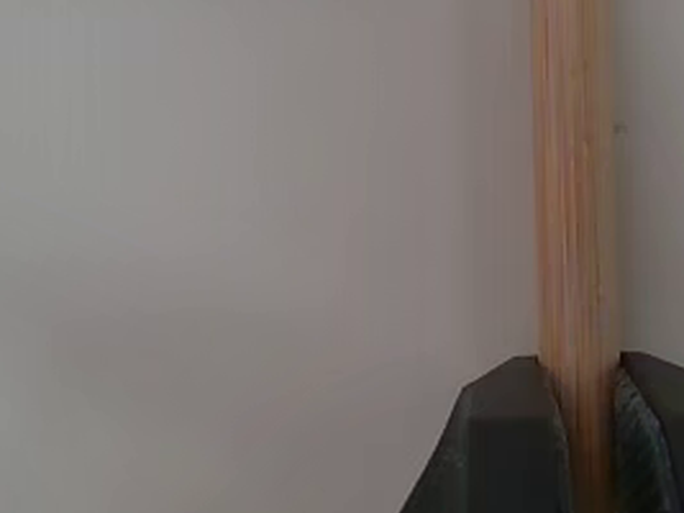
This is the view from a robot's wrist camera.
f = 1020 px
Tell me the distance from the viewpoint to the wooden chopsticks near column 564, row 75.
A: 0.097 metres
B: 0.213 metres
A: 0.097 metres
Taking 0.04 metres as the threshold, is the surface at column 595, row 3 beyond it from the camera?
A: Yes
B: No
A: Yes
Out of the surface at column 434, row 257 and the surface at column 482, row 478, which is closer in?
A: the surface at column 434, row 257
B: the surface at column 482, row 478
B: the surface at column 482, row 478
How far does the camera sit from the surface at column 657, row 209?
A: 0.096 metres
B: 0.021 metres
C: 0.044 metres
A: 0.096 metres
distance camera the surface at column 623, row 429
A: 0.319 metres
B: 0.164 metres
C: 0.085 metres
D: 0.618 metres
C: 0.085 metres
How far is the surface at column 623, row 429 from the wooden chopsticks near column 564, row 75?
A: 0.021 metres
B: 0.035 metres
B: 0.035 metres
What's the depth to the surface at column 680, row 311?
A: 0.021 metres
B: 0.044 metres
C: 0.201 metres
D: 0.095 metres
D: 0.095 metres
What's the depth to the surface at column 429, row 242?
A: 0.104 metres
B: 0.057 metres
A: 0.104 metres
